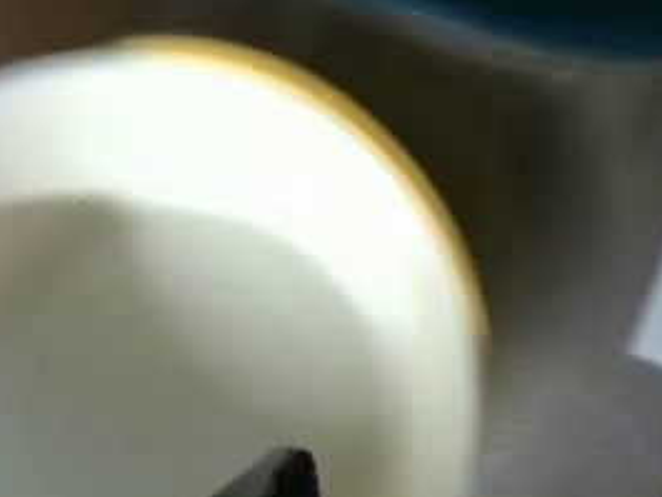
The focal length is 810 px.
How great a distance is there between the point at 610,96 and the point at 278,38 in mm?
82

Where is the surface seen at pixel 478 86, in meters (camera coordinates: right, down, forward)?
(0.035, -0.039, 0.189)

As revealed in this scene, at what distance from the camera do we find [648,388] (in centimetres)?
18.7

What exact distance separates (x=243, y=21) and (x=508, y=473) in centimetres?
13.1

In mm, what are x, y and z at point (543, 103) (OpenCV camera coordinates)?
(50, -34, 184)

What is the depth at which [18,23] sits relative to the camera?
0.227 m

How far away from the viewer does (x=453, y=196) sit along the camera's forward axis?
7.68 inches

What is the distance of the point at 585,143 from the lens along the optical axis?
7.17 inches

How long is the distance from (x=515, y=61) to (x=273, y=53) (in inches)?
2.37

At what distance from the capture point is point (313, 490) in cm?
9.7

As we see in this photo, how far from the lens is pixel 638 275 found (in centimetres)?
18.3

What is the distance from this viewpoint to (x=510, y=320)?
0.642 feet

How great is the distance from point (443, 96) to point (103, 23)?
90 millimetres

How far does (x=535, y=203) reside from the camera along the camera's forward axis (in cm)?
18.9

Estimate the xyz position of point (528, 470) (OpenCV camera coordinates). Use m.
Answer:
(0.050, 0.056, 0.200)

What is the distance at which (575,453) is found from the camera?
19.5 centimetres

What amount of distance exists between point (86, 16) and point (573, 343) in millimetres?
149
